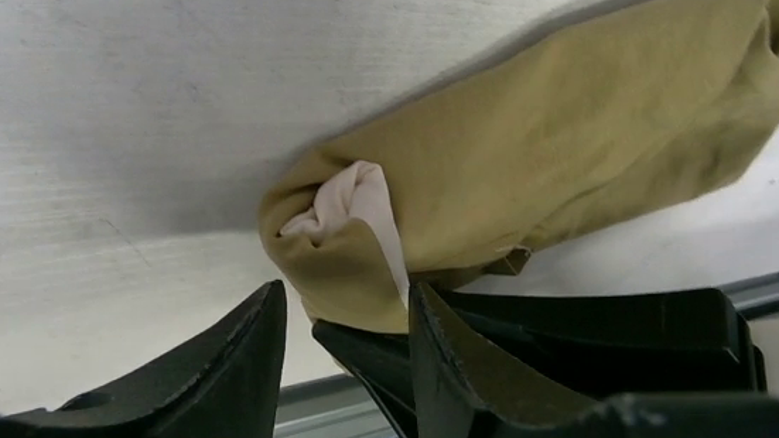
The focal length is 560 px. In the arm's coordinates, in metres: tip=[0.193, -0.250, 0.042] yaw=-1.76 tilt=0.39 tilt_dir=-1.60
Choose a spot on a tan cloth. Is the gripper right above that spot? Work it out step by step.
Tan cloth: pixel (645, 105)
Spot straight below the gripper: (344, 281)
Gap right in the picture ≈ 0.099 m
Gap up in the picture ≈ 0.027 m
Picture right, in the arm's axes = (cos(yaw), sin(yaw)) = (cos(-1.76), sin(-1.76)) = (-0.188, -0.982)
Picture up, in the arm's axes = (-sin(yaw), cos(yaw)) = (0.982, -0.188)
Move = gap right × picture right + gap up × picture up = 0.099 × (-0.188, -0.982) + 0.027 × (0.982, -0.188) = (0.008, -0.102) m
New position = tip + move = (0.193, -0.250) + (0.008, -0.102) = (0.201, -0.352) m
Distance to move = √(0.008² + (-0.102)²) = 0.102 m
Lined up (within 0.02 m)? 0.102 ≥ 0.02, so no
